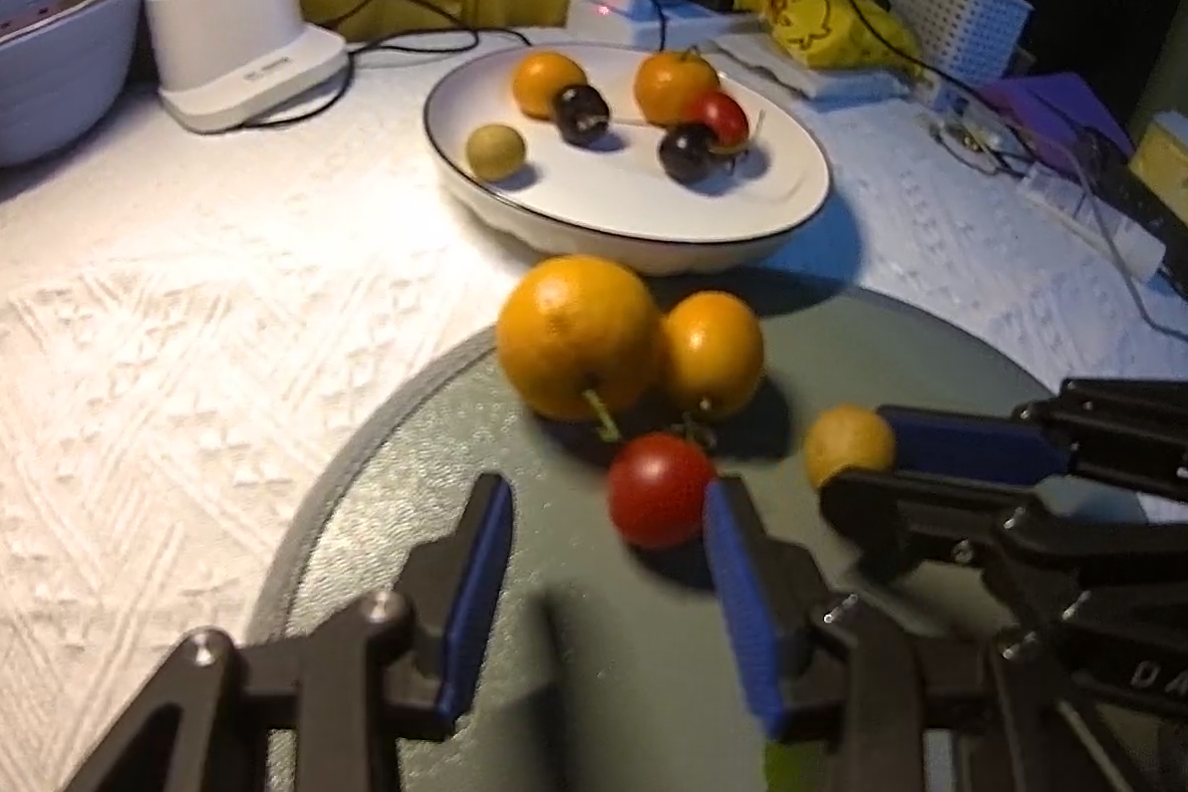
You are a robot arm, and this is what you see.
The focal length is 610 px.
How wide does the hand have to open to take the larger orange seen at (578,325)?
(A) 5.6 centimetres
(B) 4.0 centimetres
B
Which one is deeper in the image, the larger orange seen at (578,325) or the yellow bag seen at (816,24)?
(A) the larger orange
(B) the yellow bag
B
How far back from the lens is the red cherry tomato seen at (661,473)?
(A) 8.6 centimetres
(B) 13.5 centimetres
B
